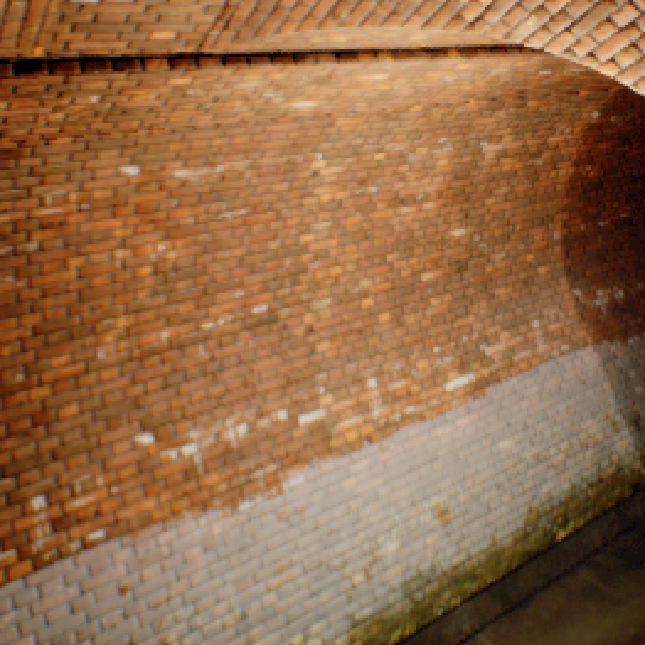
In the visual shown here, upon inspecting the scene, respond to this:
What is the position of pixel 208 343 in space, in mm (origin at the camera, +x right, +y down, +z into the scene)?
(-874, 107, 6901)

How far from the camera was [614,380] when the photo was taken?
899 cm

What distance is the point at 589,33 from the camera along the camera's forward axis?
3732 mm

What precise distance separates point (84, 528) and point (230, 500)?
3.48ft

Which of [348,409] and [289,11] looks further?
[348,409]

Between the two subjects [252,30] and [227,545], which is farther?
[227,545]

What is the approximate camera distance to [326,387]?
742cm

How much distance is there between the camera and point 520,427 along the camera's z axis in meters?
8.28

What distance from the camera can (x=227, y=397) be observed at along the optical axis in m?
7.01

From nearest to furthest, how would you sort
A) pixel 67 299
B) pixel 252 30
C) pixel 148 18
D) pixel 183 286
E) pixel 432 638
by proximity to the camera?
pixel 148 18 → pixel 252 30 → pixel 67 299 → pixel 183 286 → pixel 432 638

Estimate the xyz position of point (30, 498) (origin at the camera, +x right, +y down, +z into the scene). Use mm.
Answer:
(-1939, 1132, 6325)

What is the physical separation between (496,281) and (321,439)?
2.56 meters

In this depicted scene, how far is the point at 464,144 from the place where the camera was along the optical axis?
7.33 m

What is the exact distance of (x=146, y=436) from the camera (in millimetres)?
6701

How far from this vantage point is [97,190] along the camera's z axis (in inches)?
227

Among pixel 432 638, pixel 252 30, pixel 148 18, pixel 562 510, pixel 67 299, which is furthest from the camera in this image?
pixel 562 510

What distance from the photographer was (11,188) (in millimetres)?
5439

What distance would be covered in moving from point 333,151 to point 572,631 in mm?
4617

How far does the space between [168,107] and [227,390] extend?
9.02 ft

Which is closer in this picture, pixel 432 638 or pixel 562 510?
pixel 432 638

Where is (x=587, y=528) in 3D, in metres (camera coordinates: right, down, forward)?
(2.75, 2.06, 8.21)

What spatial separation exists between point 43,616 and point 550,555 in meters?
4.40

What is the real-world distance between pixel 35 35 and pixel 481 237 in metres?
5.22
